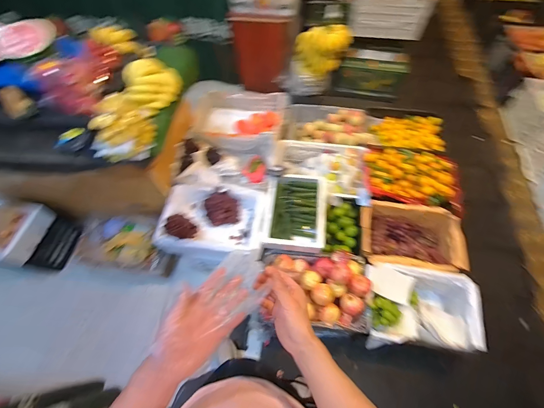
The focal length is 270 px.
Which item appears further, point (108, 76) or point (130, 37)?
point (130, 37)

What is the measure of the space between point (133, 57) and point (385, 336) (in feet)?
6.125

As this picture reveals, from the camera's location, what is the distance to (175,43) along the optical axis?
7.625 feet

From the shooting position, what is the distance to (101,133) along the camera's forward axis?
3.290 ft

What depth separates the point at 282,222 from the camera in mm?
1421

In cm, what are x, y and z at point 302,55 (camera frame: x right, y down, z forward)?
(23.1, -112.7, 206.2)

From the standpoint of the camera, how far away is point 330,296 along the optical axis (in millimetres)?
1256

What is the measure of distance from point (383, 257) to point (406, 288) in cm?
17.1

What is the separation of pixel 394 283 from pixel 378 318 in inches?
8.25

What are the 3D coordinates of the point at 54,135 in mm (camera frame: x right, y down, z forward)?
(-993, -311, 1238)

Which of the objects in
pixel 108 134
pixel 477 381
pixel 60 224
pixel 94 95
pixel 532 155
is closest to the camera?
pixel 108 134

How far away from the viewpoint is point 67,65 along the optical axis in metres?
1.069

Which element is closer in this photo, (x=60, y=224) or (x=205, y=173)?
(x=205, y=173)

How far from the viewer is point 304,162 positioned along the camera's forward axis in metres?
1.761

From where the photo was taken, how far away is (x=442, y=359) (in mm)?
1365

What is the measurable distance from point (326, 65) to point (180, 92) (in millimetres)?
1325

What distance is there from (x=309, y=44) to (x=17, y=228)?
222.1cm

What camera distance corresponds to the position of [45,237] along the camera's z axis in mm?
1712

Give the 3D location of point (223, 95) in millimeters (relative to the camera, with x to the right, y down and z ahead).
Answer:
(-343, -763, 1900)

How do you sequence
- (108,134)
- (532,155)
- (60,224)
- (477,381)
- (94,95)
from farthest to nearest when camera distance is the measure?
(532,155) > (60,224) > (477,381) > (94,95) > (108,134)

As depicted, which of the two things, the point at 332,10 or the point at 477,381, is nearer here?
the point at 477,381

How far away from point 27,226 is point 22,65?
88.4cm

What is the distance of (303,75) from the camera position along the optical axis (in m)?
2.315
